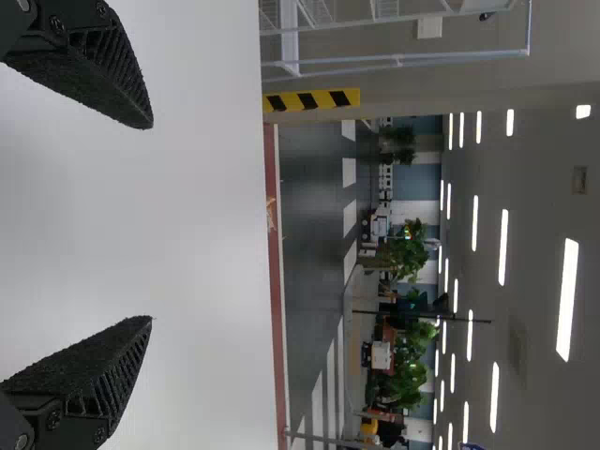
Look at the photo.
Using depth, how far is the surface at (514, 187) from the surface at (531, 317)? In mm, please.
roughly 1978 millimeters
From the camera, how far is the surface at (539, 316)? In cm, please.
444.8 centimeters or so.
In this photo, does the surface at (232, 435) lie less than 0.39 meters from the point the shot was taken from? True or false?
false
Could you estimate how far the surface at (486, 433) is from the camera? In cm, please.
It's 651.1 centimeters away.
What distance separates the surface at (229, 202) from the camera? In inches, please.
Close to 19.7 inches.
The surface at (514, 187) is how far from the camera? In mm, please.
5569 millimeters from the camera.
